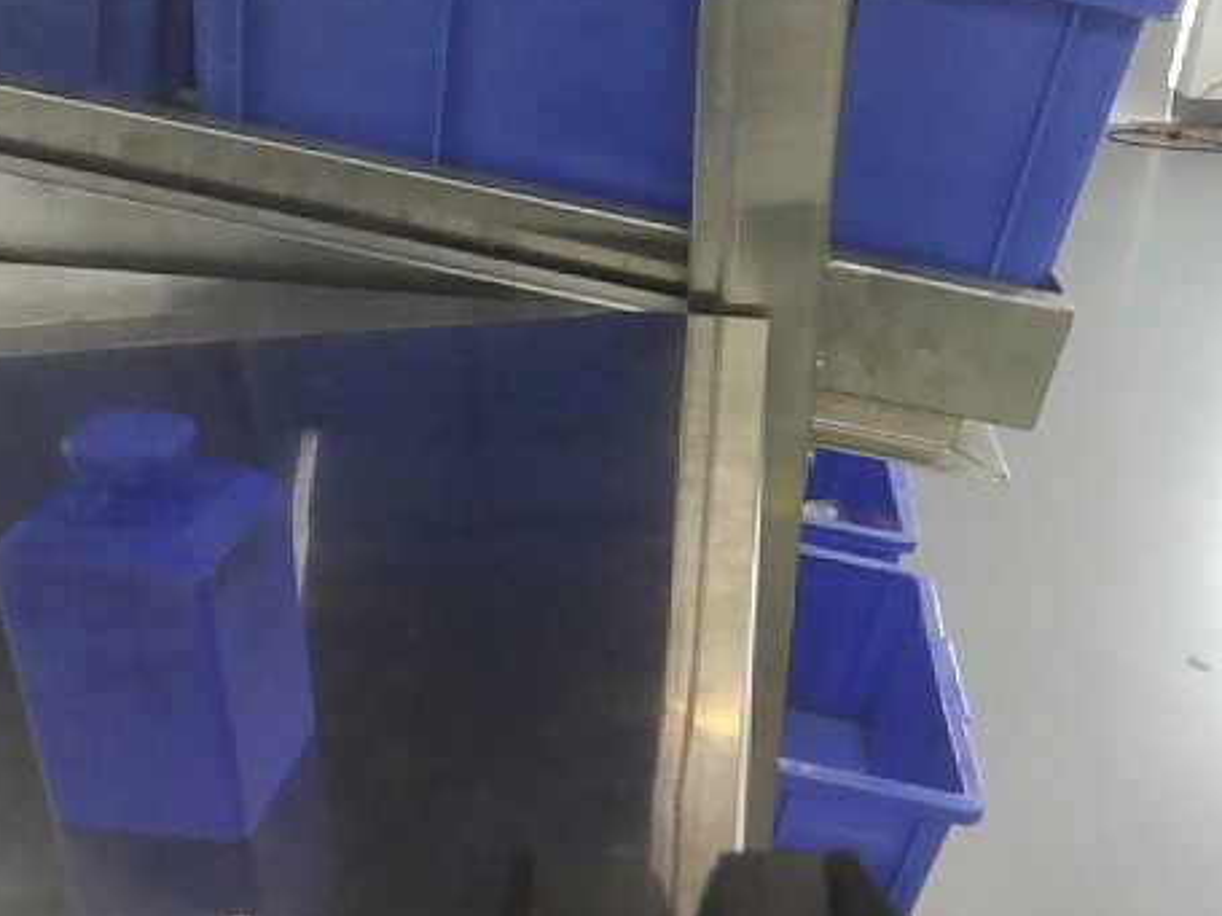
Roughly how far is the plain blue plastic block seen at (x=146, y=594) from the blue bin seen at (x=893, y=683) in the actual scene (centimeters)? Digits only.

108.0

